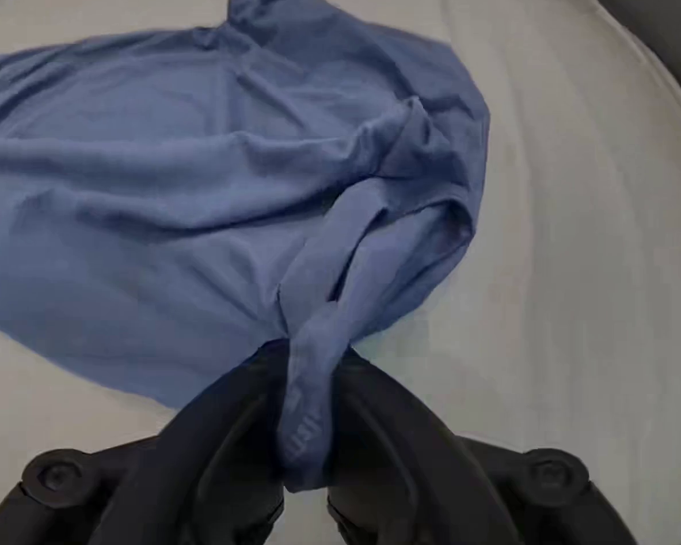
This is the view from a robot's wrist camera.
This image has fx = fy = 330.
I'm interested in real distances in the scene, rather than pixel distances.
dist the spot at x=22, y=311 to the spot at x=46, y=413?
It comes to 6 cm.

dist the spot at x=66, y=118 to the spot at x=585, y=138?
It comes to 44 cm.

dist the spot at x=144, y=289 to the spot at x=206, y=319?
It comes to 4 cm.

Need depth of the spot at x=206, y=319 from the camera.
Estimated at 14 cm.

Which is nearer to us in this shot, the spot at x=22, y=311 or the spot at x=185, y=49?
Pretty sure it's the spot at x=22, y=311.

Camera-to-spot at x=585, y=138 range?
That's 22 cm.

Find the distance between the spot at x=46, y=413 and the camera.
I'd say 12 cm.

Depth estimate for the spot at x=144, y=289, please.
15 cm.

